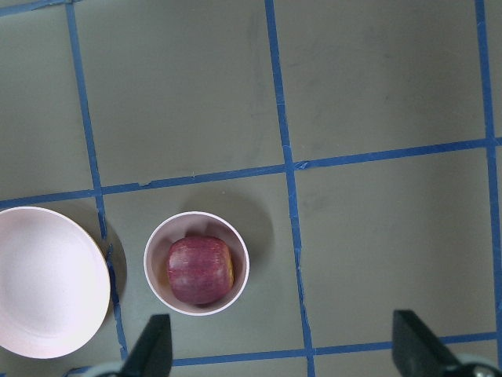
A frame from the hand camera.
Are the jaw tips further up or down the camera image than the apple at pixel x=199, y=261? down
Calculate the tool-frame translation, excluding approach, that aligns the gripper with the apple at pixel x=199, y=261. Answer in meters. left: 0.073 meters / down: 0.047 meters
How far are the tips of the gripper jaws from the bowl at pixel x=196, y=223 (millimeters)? 288 millimeters
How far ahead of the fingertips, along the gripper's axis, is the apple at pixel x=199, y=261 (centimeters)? 24.0 centimeters
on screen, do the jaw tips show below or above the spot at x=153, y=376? above
